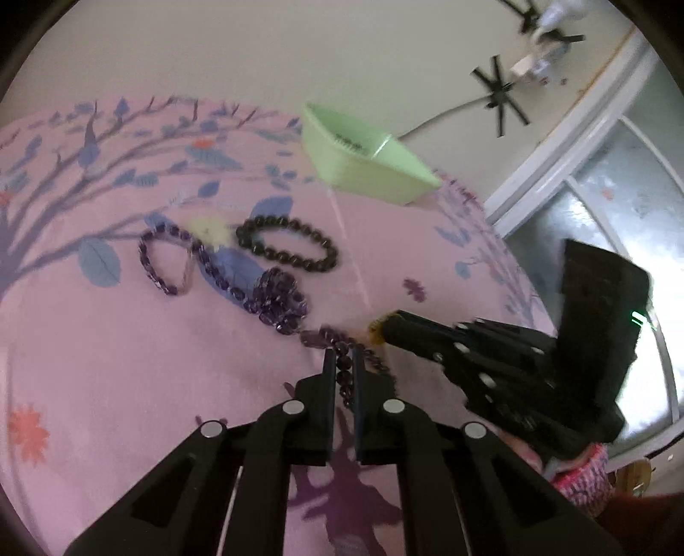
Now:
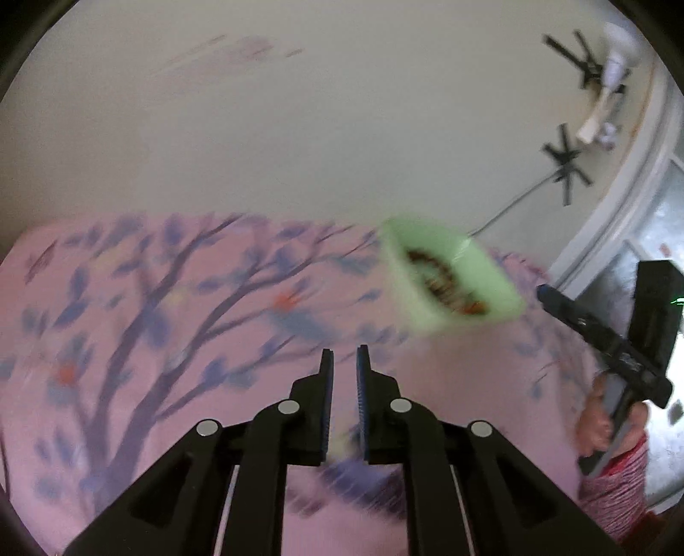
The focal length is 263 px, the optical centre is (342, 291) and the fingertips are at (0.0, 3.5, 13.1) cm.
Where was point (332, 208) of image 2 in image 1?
[261, 95]
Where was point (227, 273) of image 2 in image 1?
[158, 128]
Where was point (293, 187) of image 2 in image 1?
[230, 74]
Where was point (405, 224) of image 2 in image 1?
[329, 113]
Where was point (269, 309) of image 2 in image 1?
[187, 146]
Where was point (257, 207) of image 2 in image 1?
[195, 91]
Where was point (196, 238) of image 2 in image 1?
[139, 111]
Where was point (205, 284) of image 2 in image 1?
[137, 133]
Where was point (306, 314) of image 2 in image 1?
[220, 152]
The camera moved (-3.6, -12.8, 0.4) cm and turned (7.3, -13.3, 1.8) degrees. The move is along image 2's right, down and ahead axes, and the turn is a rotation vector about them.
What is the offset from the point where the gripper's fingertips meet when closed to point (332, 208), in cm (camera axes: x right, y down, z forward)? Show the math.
In image 1: (261, 95)
Lens distortion: too large to triangulate
Depth ≈ 32.8 cm
Right of the camera ≈ -1.3 cm
Down from the camera ≈ -10.8 cm
From the fingertips = (right, down, depth) - fingertips = (-1.3, -10.8, 32.8) - (0.0, 3.5, 13.1) = (-1.3, -14.3, 19.7) cm
Between the fingers? no
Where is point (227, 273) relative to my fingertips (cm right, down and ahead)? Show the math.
In image 1: (158, 128)
Lens distortion: too large to triangulate
Depth ≈ 25.5 cm
Right of the camera ≈ -12.0 cm
Down from the camera ≈ -1.9 cm
From the fingertips = (right, down, depth) - fingertips = (-12.0, -1.9, 25.5) - (0.0, 3.5, 13.1) = (-12.0, -5.4, 12.4) cm
Between the fingers? no
